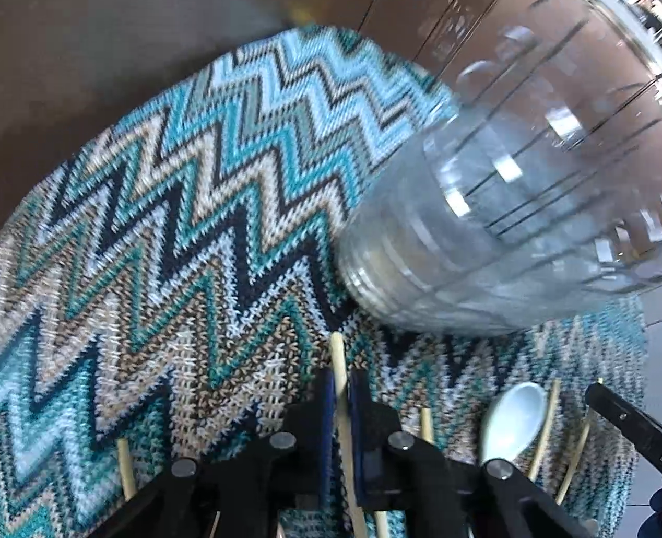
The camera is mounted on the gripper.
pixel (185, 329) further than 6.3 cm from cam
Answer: yes
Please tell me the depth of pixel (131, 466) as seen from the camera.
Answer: 10.0 cm
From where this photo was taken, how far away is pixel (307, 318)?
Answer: 15.4 cm
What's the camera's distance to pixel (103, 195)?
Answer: 14.2 cm
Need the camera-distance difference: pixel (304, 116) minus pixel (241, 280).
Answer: 5.7 cm
